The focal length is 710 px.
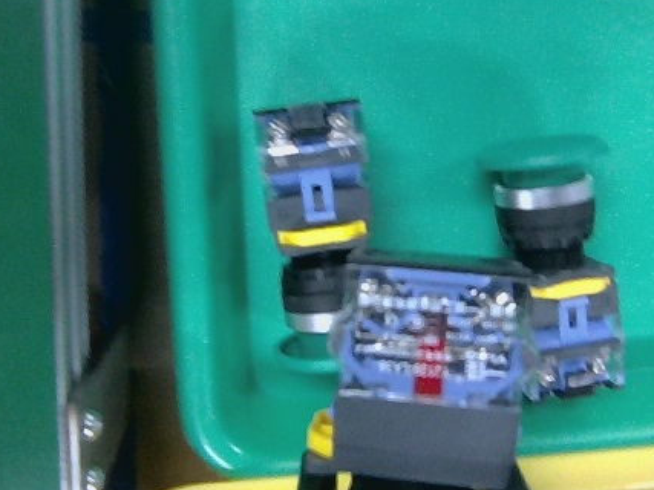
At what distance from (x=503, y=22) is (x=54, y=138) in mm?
143

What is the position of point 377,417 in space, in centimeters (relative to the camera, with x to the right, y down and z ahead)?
(1.0, 3.3, 13.5)

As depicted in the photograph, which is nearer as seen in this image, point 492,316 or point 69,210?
point 492,316

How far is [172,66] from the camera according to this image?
0.196m

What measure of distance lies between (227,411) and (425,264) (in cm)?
11.1

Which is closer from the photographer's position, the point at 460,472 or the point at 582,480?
the point at 460,472

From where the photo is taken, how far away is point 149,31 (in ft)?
0.709

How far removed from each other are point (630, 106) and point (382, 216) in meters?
0.091

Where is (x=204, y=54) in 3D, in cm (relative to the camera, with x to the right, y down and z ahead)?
(-3.5, -5.5, 20.4)

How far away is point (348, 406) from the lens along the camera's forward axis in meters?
0.136

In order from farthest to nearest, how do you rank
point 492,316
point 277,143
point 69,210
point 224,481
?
point 224,481
point 277,143
point 69,210
point 492,316

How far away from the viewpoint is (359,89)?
22.5 cm

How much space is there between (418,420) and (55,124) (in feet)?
0.323

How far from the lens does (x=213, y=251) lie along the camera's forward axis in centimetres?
21.4

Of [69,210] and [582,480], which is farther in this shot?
[582,480]

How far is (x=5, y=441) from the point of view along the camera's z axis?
166 mm

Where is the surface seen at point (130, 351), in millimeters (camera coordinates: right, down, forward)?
(-64, 35, 236)

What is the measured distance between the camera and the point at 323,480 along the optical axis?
142 mm

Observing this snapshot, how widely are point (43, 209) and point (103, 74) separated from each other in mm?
72

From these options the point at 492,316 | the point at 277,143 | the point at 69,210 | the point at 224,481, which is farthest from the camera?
the point at 224,481

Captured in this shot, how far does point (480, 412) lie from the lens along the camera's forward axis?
131 millimetres

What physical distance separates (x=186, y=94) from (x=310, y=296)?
67mm

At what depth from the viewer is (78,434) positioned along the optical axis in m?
0.169
